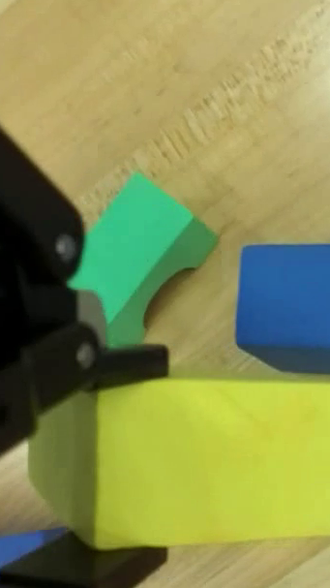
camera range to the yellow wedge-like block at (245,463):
16.0 cm
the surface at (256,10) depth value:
36.9 cm
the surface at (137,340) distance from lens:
34.3 cm
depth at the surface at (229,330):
33.2 cm
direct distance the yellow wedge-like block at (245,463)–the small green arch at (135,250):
17.0 cm
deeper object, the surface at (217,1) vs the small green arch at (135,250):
the surface at (217,1)
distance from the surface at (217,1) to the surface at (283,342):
21.8 cm
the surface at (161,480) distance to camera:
15.3 cm
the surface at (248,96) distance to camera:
35.8 cm
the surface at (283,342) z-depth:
24.1 cm
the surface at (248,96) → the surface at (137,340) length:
13.4 cm
